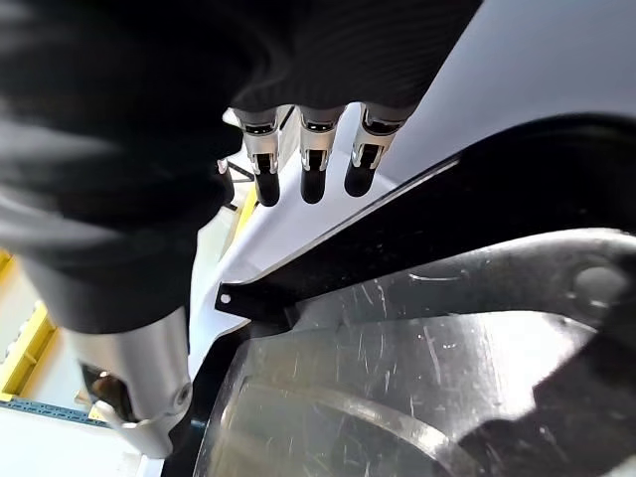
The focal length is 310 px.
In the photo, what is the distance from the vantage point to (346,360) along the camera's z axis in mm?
179

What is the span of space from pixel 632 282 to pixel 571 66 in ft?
0.599

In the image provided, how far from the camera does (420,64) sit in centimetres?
7.7

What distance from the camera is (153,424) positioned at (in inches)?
3.16

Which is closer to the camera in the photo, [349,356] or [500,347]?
[500,347]

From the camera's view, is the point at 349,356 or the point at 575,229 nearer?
the point at 575,229

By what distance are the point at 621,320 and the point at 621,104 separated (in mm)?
194

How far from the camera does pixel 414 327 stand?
0.502 ft

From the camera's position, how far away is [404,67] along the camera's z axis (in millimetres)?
77

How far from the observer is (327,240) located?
165mm

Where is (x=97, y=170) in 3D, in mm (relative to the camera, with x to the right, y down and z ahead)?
(-30, -12, 46)

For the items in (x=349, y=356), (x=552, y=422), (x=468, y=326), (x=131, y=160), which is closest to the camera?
(x=131, y=160)

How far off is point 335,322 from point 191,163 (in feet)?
0.523

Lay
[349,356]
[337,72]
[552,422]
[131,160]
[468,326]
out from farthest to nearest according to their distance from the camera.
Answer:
[349,356], [468,326], [552,422], [337,72], [131,160]

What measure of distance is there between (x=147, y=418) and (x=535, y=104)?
0.303 m

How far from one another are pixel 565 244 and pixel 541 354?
4.1 cm

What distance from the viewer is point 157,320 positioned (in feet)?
0.217

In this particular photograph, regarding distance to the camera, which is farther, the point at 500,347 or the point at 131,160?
the point at 500,347

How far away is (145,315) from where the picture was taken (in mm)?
64

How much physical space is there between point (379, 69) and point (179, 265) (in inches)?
2.57

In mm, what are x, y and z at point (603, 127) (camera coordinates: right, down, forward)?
(86, -36, 88)

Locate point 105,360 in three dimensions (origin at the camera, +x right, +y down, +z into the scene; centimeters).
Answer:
(-4.1, 2.2, 6.6)

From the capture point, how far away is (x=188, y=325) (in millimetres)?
78
